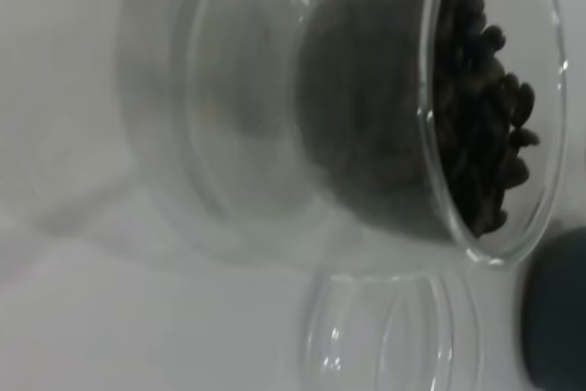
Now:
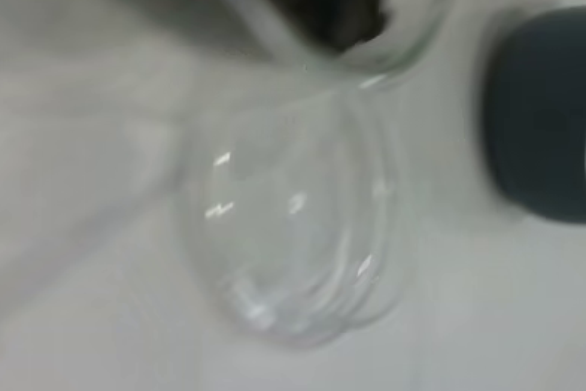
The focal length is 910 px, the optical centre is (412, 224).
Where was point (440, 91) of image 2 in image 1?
[492, 283]
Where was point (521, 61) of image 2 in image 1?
[560, 266]
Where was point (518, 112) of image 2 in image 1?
[555, 308]
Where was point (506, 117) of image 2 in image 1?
[544, 311]
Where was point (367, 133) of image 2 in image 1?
[436, 310]
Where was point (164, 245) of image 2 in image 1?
[287, 378]
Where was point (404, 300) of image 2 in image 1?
out of view
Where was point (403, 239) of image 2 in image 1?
out of view
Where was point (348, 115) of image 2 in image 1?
[424, 293]
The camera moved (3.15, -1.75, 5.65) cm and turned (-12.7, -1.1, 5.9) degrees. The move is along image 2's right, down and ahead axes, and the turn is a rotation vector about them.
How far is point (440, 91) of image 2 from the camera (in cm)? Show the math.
Same point in image 1: (492, 283)
Lens distortion: small
With the camera's turn undone = (492, 283) rotated by (12.7, 1.1, -5.9) degrees = (506, 71)
Shift in x = 506 - 440 = 66 px
Pixels from centre = 506 - 412 = 94 px
Depth = (focal length * move right - pixels from centre * move ahead) / shift = (910 * 3.15 - 94 * 5.65) / 66 = (2866.5 - 531.1) / 66 = 2335.4 / 66 = 35.4 cm
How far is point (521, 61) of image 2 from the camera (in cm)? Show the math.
Same point in image 1: (560, 266)
Lens distortion: small
With the camera's turn undone = (560, 266) rotated by (12.7, 1.1, -5.9) degrees = (574, 46)
Shift in x = 574 - 521 = 53 px
Pixels from centre = 574 - 412 = 162 px
Depth = (focal length * move right - pixels from centre * move ahead) / shift = (910 * 3.15 - 162 * 5.65) / 53 = (2866.5 - 915.3) / 53 = 1951.2 / 53 = 36.8 cm
